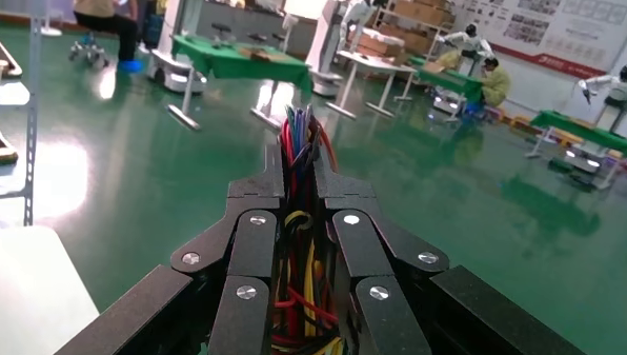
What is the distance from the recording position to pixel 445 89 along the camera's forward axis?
281.14 inches

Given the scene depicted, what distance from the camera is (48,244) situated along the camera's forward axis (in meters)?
1.00

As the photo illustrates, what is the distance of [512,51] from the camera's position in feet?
23.32

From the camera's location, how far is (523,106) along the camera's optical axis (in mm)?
7107

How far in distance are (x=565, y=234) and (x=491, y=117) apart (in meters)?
3.76

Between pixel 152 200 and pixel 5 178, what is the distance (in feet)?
2.98

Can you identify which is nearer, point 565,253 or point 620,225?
point 565,253

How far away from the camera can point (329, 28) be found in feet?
19.77

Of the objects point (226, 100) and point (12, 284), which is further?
point (226, 100)

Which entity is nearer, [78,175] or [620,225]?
[78,175]

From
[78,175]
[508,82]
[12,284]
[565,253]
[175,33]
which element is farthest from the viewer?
[508,82]

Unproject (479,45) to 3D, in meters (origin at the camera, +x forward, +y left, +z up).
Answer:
(6.975, -2.436, 1.960)

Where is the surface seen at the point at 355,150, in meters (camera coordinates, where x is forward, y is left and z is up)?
(4.385, -0.379, 0.263)

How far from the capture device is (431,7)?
743.0cm

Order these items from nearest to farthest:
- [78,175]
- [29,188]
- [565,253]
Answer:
[29,188] → [78,175] → [565,253]

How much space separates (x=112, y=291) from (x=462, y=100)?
6.34m

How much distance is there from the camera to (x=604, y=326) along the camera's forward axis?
285.8 cm

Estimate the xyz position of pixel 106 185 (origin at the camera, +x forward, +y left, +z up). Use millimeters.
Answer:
(2508, 1178, -49)

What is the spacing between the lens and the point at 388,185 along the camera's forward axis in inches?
151.10

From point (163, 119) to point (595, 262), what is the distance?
3.44 meters

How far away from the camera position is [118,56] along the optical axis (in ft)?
15.24

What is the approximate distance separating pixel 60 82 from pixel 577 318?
4166 millimetres

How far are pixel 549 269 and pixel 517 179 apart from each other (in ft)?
5.63
